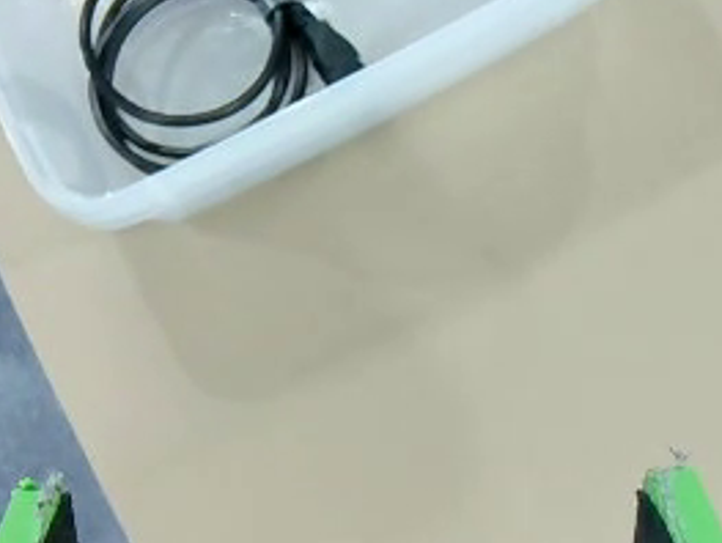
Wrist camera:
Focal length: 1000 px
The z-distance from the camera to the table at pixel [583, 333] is 0.505 m.
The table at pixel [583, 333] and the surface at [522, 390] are 0.043 m apart.
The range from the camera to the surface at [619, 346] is 0.501 m.
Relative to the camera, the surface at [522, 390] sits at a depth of 0.505 m.
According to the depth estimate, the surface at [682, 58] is 0.516 m from the camera.
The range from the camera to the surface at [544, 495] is 0.496 m.
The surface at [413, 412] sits 0.511 m from the camera.
